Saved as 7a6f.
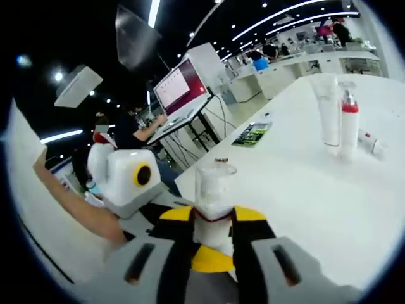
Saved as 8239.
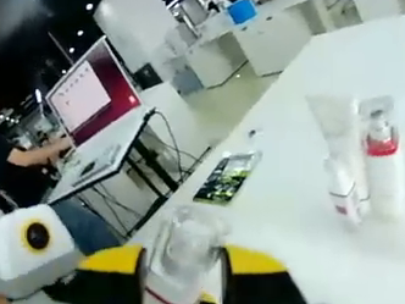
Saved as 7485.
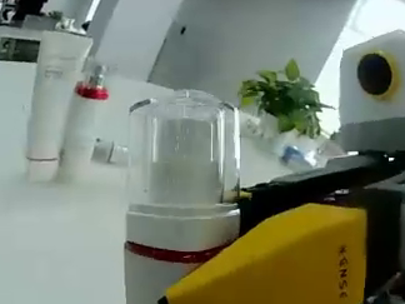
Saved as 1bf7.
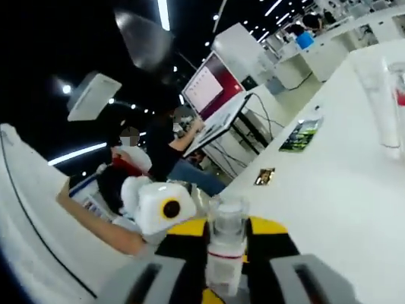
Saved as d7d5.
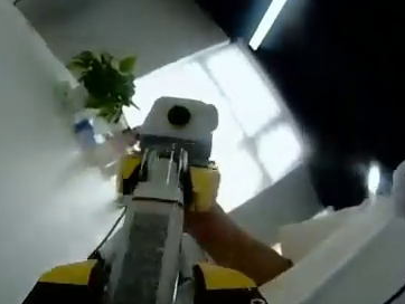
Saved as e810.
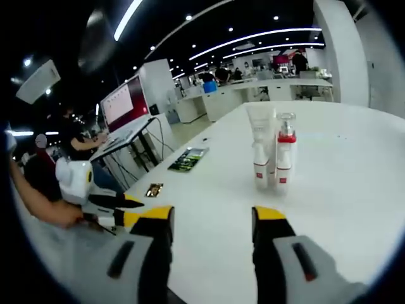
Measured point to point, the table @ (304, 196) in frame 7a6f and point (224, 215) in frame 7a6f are 0.199 metres apart.
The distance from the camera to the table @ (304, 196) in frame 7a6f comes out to 0.202 metres.
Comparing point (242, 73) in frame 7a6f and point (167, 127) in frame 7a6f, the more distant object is point (242, 73) in frame 7a6f.
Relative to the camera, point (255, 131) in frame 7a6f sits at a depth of 0.497 metres.
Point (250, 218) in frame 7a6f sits 0.087 metres from the camera.
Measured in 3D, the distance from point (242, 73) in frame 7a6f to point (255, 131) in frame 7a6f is 3.559 metres.
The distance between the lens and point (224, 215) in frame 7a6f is 0.105 metres.
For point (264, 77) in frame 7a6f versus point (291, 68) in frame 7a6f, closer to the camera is point (291, 68) in frame 7a6f.
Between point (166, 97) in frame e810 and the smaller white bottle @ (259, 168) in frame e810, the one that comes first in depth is the smaller white bottle @ (259, 168) in frame e810.
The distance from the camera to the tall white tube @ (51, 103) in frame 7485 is 0.257 metres.
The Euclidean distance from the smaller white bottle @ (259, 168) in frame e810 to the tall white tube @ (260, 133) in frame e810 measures 0.070 metres.
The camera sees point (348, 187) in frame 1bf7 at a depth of 0.190 metres.
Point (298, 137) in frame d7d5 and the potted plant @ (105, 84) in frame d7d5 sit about 2.409 metres from each other.
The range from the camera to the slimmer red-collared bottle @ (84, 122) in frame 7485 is 0.294 metres.
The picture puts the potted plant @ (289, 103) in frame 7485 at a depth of 0.997 metres.
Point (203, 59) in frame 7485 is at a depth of 3.155 metres.
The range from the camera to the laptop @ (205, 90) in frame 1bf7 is 0.769 metres.
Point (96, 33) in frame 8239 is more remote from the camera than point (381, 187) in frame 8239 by 4.459 metres.
